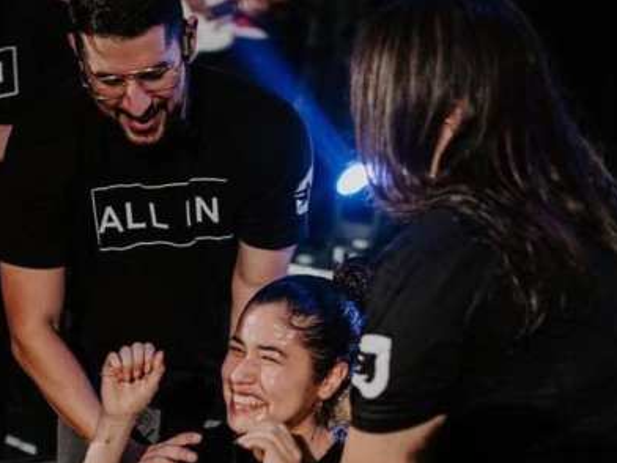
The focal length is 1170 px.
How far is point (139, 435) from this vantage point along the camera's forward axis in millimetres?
2547

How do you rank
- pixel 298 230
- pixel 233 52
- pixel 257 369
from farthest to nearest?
pixel 233 52 → pixel 298 230 → pixel 257 369

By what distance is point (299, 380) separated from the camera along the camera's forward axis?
225cm

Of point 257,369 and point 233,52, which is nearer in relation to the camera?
point 257,369

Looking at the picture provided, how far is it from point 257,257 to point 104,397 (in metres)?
0.52

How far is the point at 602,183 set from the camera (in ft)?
5.63

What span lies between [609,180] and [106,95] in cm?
107

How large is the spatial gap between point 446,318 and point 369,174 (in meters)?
0.28

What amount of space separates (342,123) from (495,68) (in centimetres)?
408

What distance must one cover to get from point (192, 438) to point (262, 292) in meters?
0.32

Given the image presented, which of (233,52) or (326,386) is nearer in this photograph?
(326,386)

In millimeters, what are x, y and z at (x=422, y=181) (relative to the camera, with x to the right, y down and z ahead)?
(160, -69, 1647)

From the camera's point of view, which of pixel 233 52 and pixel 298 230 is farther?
pixel 233 52

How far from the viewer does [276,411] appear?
2.23 meters

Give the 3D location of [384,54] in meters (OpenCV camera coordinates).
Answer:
(0.11, -0.25, 1.64)

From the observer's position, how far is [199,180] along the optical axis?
2507mm

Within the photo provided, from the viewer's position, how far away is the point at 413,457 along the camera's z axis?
1608mm

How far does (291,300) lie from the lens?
2.27 m

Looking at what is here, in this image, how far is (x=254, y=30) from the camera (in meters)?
5.42

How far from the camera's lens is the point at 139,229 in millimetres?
2500

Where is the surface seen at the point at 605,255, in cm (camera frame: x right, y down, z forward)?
(41, 3, 163)

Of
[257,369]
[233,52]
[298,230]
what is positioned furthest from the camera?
[233,52]

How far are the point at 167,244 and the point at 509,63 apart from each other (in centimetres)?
110
